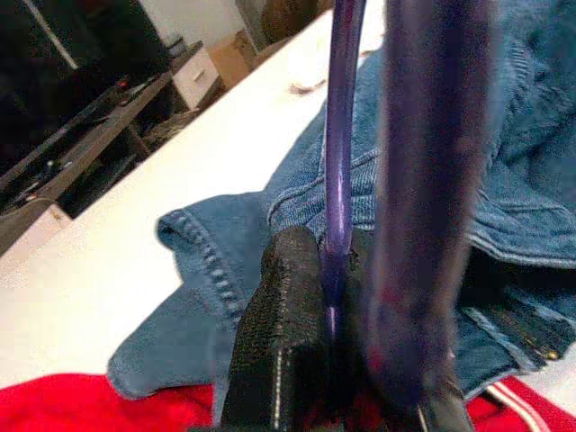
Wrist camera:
Estimate how far from the lens the surface at (554, 414) is. Tell me briefly. 14.2 cm.
need distance the surface at (166, 310) to the surface at (395, 246)
Tell me briefly. 26.0 cm
Estimate the real-world distance between the surface at (554, 414) and the surface at (236, 294). Tell me briefly. Best guess: 14.3 cm.
Please give distance of the surface at (252, 315) from the surface at (468, 157). Tell me briefly. It comes to 4.5 cm.
